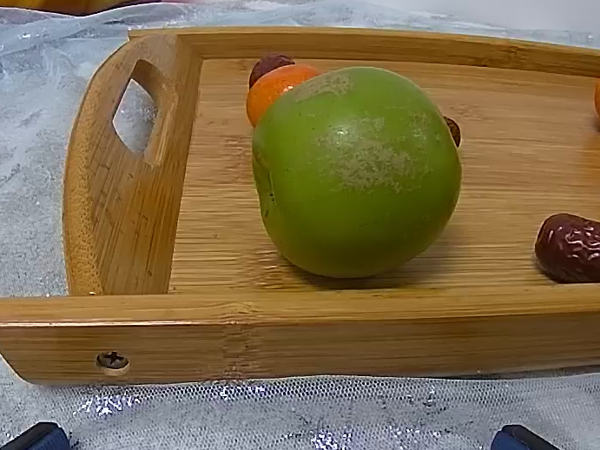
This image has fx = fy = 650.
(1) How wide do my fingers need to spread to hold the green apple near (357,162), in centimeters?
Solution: The green apple near (357,162): about 5.3 cm.
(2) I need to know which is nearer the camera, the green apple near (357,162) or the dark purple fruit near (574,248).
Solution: I'd say the green apple.
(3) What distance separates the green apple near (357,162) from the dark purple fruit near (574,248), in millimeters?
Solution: Straight line: 76 mm.
